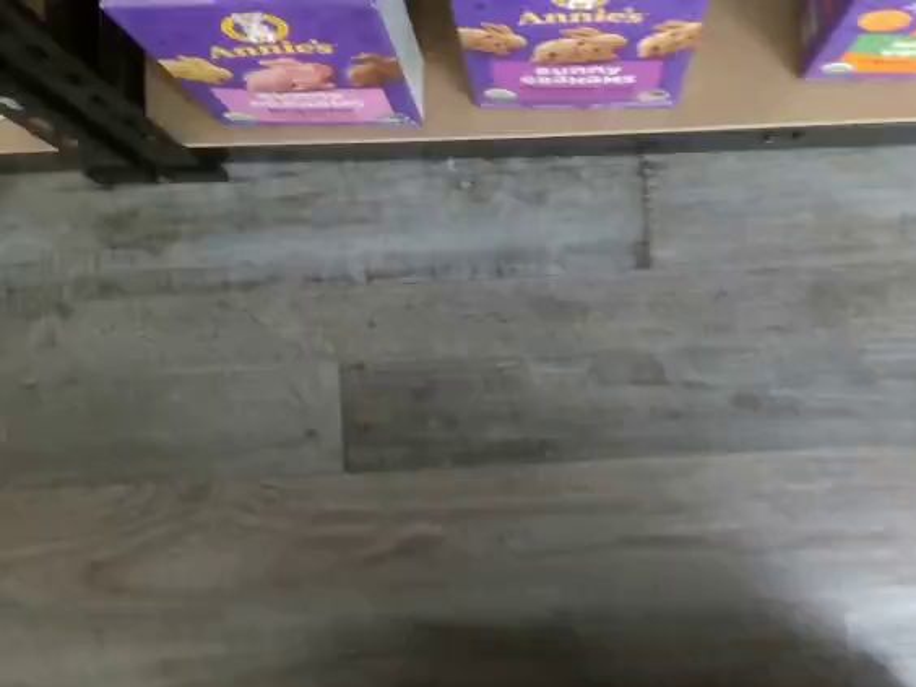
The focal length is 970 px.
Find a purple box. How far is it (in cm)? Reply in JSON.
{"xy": [536, 52], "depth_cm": 58.6}
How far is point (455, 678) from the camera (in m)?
0.728
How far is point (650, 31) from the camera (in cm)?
55.9
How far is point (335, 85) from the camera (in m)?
0.595
